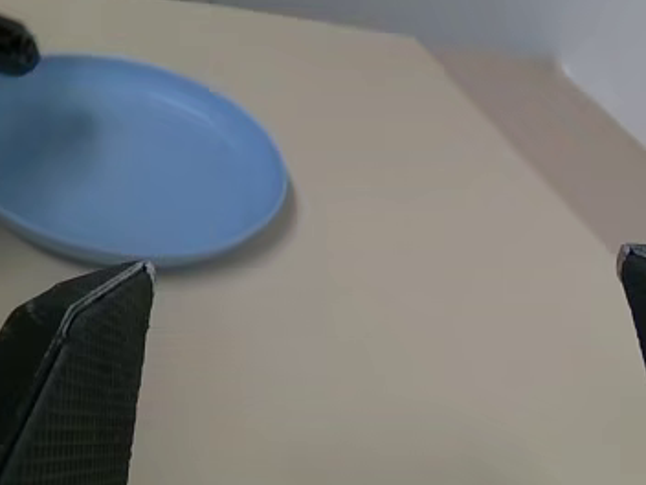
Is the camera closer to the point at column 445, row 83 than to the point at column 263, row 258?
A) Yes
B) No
B
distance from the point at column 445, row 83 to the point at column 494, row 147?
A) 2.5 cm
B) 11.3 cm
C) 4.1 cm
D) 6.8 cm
B
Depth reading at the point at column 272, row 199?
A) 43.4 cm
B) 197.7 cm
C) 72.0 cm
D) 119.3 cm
A
